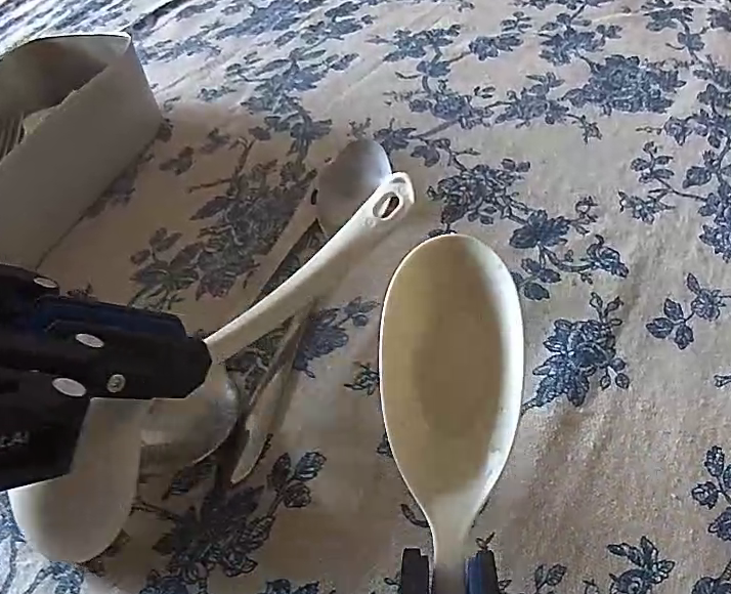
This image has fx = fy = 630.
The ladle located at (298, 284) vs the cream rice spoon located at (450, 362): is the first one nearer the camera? no
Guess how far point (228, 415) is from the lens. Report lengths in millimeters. approximately 189 millimeters
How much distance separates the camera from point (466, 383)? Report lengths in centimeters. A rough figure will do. approximately 13 centimeters
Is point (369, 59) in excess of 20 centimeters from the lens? yes
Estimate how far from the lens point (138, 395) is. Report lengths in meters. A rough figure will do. approximately 0.16 meters
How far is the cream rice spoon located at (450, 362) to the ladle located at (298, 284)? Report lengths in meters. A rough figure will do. approximately 0.08 meters
